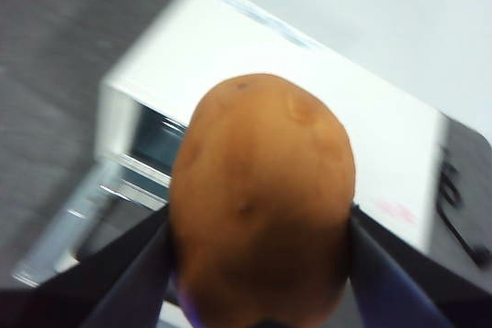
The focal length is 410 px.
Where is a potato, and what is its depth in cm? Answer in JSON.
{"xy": [262, 186], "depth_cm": 9.9}
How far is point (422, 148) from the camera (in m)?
0.500
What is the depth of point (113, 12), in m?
0.674
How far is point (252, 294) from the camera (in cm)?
10.0
